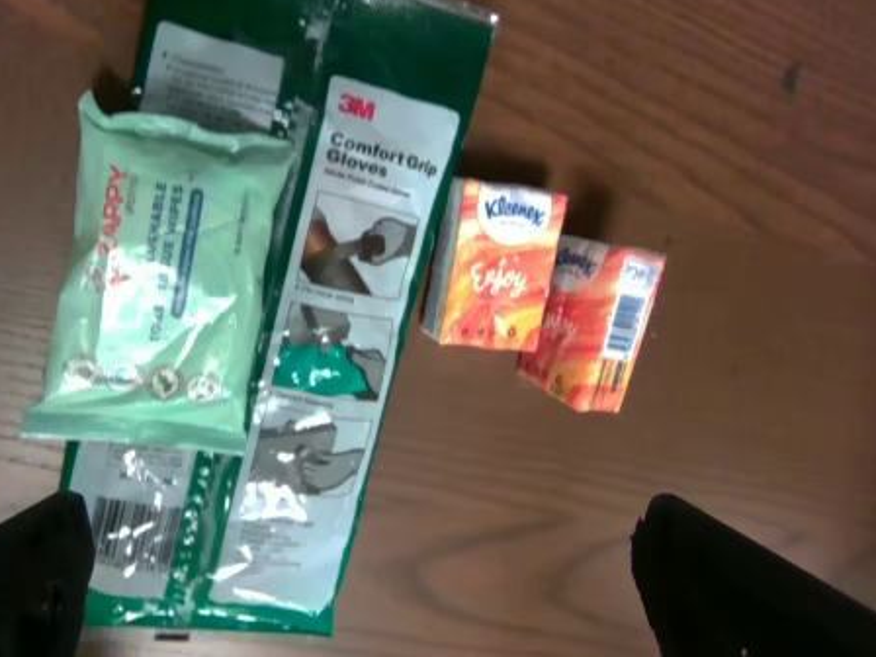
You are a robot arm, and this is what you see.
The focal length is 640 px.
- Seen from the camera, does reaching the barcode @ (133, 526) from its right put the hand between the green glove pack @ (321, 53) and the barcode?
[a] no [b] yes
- b
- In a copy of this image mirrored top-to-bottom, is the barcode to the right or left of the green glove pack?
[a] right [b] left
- b
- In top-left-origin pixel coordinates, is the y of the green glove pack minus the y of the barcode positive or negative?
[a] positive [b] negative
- b
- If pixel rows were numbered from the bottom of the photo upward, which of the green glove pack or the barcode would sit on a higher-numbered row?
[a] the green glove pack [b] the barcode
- a
